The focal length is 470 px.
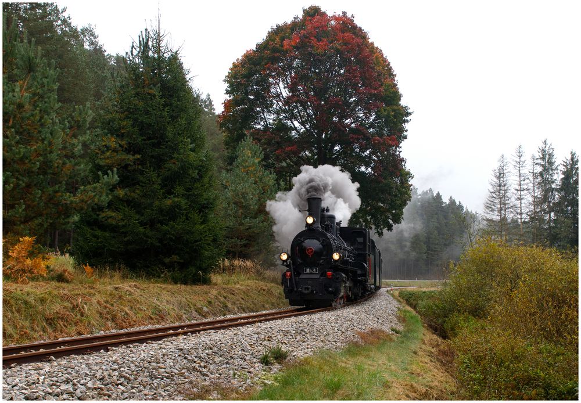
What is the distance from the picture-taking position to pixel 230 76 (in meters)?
28.3

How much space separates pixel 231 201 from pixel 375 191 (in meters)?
9.82

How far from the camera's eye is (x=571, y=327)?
9461 mm

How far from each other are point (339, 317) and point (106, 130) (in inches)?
375

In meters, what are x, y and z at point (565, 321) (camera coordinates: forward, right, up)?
(9.89, 5.82, -2.55)

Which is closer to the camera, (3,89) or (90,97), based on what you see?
(3,89)

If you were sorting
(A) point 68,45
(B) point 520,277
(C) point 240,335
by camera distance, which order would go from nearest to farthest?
(C) point 240,335, (B) point 520,277, (A) point 68,45

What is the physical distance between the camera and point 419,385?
8289 millimetres

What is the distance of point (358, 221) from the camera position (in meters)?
27.4

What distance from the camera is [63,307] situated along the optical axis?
996cm

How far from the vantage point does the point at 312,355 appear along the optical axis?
905cm

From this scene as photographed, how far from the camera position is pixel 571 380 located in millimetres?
7746

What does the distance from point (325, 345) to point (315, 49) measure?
1900 centimetres

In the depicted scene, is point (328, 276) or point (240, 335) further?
point (328, 276)

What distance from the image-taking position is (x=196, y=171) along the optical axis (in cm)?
1571

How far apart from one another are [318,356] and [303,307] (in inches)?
329

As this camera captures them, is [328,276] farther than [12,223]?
Yes

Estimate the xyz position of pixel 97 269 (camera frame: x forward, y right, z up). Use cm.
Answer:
(1393, -577, -204)

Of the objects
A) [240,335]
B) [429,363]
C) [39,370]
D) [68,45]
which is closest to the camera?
[39,370]

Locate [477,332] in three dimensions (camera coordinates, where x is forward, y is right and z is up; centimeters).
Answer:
(1191, 476, -334)

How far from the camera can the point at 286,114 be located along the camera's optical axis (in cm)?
2683

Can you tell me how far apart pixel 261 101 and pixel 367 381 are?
847 inches

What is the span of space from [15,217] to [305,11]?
21.7m
